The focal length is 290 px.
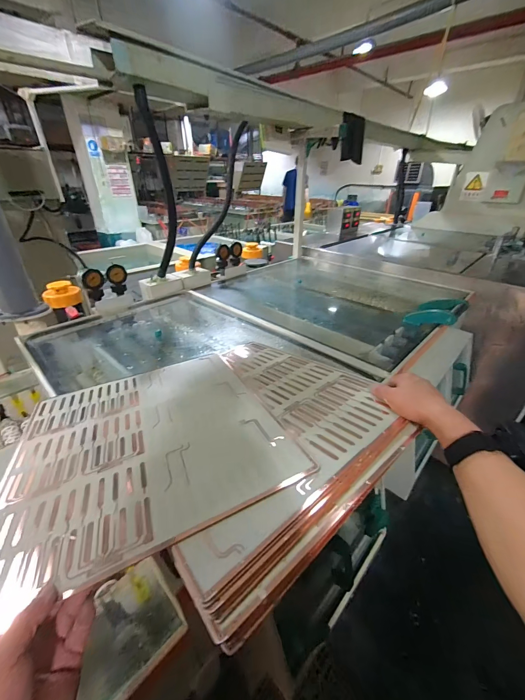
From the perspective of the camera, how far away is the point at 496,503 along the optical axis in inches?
12.30

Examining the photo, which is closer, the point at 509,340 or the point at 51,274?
the point at 509,340

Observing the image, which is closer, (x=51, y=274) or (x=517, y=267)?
(x=517, y=267)

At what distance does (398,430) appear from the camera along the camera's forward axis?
0.444m

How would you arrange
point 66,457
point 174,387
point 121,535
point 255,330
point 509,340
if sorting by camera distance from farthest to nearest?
point 509,340, point 255,330, point 174,387, point 66,457, point 121,535

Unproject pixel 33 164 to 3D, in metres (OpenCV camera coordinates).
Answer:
(-1.303, -1.053, 1.625)

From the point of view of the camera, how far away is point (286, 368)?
2.185 feet

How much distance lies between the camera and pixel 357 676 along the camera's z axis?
1096mm

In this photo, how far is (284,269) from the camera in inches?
66.12

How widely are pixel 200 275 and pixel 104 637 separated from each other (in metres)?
1.216

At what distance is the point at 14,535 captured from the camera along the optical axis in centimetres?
35.8

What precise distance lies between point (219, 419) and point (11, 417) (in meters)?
0.765

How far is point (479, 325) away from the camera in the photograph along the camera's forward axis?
133.1 centimetres

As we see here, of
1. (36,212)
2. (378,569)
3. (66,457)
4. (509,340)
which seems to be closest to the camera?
(66,457)

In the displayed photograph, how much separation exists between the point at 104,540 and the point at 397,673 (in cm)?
143.2

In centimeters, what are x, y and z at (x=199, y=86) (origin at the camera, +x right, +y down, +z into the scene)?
(-21.7, -91.2, 98.9)

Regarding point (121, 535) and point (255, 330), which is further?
point (255, 330)

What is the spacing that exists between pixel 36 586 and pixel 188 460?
0.662ft

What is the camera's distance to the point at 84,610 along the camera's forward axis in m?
0.296

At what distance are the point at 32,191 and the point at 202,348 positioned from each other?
166.1 cm

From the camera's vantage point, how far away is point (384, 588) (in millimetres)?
1221

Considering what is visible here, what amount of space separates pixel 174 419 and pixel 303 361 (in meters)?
0.321

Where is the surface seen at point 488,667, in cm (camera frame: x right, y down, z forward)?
(77.0, 108.3, 97.7)
